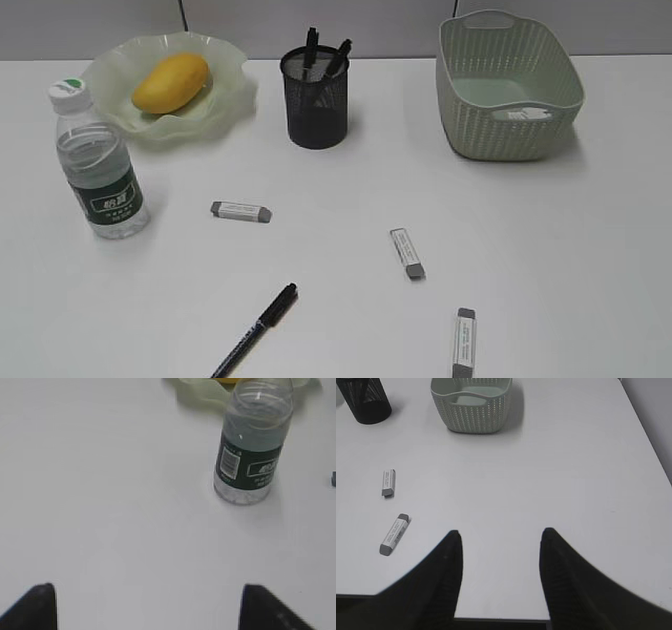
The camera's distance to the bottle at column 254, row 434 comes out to 387 millimetres.
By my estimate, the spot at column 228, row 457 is 419 millimetres from the camera.
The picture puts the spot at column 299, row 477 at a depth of 487 millimetres.
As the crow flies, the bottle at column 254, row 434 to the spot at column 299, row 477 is 124 millimetres.
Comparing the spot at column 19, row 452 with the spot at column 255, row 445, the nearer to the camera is the spot at column 255, row 445.
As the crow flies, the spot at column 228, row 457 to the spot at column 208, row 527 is 73 millimetres.
